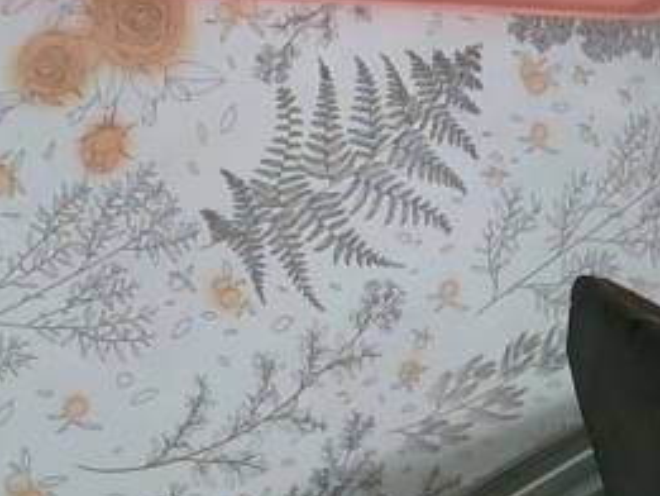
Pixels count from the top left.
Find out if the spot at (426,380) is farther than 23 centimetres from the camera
yes
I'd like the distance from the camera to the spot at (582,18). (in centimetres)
Somewhere near 49.2 centimetres.
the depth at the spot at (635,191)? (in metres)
Approximately 0.509 metres.
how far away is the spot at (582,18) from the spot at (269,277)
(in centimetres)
Roughly 20.5 centimetres.
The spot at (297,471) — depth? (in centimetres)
About 44.6 centimetres from the camera.
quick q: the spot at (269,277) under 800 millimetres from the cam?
yes
